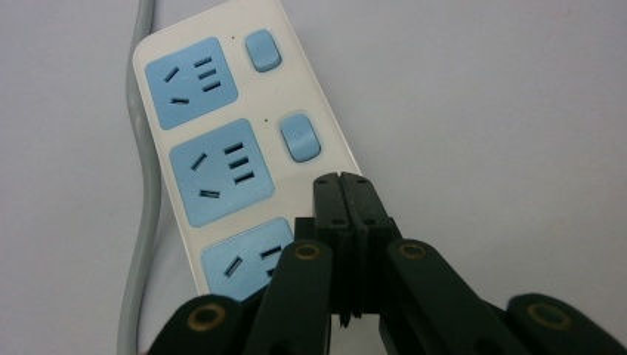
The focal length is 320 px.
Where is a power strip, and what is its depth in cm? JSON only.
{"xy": [247, 133], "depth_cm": 12.6}
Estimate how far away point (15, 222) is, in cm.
15.9
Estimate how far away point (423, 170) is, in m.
0.147
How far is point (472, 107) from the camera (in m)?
0.152
